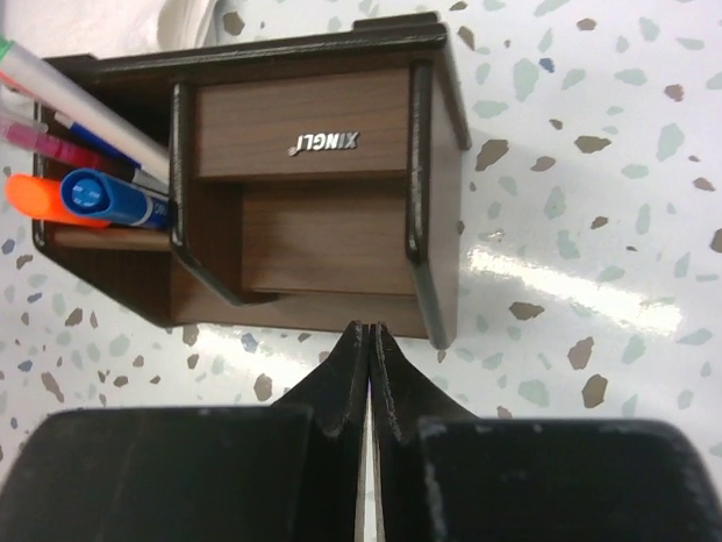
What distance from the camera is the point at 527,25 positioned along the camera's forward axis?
28.4 centimetres

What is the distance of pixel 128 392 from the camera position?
1.168ft

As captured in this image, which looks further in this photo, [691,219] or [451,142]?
[691,219]

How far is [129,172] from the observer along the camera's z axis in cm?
23.2

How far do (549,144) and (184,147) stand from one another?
20.9cm

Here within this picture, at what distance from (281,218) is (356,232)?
4.0cm

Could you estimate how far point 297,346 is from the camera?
31.8 cm

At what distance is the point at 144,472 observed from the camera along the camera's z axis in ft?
0.104

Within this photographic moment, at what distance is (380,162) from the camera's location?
0.562 ft

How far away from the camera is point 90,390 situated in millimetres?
366

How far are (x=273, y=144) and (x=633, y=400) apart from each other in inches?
9.46

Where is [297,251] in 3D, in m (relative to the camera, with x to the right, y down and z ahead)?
(-0.031, -0.009, 0.225)

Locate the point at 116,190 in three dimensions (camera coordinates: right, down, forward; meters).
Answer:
(-0.078, -0.026, 0.147)

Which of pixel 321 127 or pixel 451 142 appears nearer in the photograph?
pixel 321 127

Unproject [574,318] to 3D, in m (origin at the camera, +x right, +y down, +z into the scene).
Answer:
(0.127, 0.028, 0.268)

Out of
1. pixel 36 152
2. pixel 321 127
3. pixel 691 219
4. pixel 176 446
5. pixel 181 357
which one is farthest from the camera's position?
pixel 181 357

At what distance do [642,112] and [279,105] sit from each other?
21.5cm

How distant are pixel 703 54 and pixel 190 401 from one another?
0.401 m

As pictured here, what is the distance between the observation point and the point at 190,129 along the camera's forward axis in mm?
193

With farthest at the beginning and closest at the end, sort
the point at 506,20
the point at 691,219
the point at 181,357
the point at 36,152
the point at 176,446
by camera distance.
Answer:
1. the point at 181,357
2. the point at 506,20
3. the point at 691,219
4. the point at 36,152
5. the point at 176,446

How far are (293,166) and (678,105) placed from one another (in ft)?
0.754

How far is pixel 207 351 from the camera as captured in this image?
33.8cm

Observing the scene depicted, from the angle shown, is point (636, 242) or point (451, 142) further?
point (636, 242)
